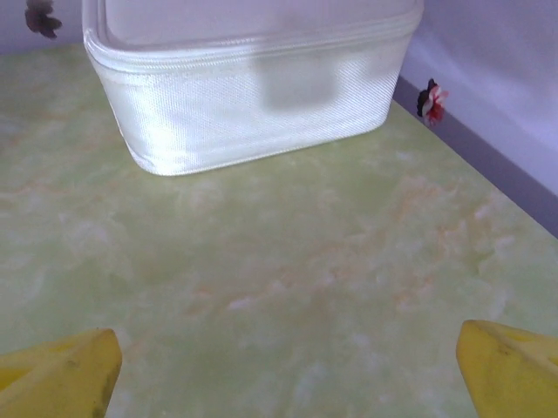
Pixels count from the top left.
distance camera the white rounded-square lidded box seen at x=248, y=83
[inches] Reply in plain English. The camera is separated from the white rounded-square lidded box seen at x=248, y=83 by 8.2 in.
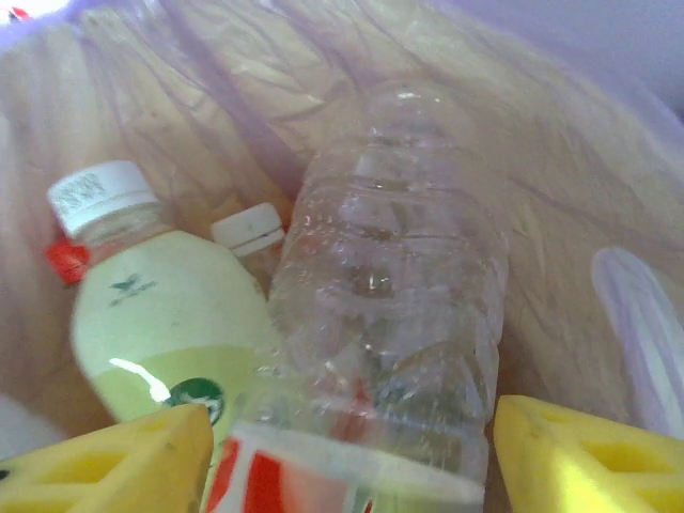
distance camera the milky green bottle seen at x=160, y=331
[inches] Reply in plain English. The camera is separated from the milky green bottle seen at x=160, y=331 by 4.8 in.
